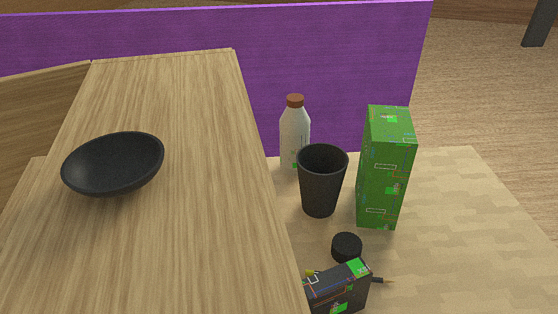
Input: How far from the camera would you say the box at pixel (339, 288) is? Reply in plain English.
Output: The distance from the camera to the box at pixel (339, 288) is 16.2 inches.
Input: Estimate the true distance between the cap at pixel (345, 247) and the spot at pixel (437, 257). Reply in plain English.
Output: The segment joining the cap at pixel (345, 247) and the spot at pixel (437, 257) has a length of 5.5 inches.
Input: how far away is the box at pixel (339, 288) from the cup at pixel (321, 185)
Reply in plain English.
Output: The box at pixel (339, 288) lies at a distance from the cup at pixel (321, 185) of about 6.6 inches.
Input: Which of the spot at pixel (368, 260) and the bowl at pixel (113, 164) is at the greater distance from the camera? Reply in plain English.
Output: When the spot at pixel (368, 260) and the bowl at pixel (113, 164) are compared by camera distance, the farther is the spot at pixel (368, 260).
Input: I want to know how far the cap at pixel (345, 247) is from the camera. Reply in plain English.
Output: The camera is separated from the cap at pixel (345, 247) by 20.6 inches.
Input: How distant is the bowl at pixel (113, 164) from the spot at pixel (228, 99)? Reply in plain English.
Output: Measured in 3D, the distance from the spot at pixel (228, 99) to the bowl at pixel (113, 164) is 6.1 inches.
